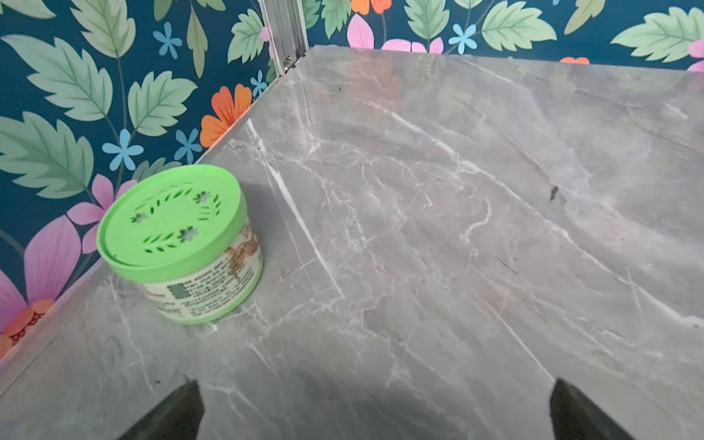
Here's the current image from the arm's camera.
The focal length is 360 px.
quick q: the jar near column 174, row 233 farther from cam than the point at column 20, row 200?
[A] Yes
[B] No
[B]
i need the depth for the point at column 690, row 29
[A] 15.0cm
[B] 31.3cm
[B]
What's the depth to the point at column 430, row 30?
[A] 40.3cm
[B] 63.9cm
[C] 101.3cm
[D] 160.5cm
[A]
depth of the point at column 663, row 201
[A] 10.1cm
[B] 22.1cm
[B]
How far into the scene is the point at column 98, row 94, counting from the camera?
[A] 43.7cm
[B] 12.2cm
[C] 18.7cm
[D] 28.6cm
[D]
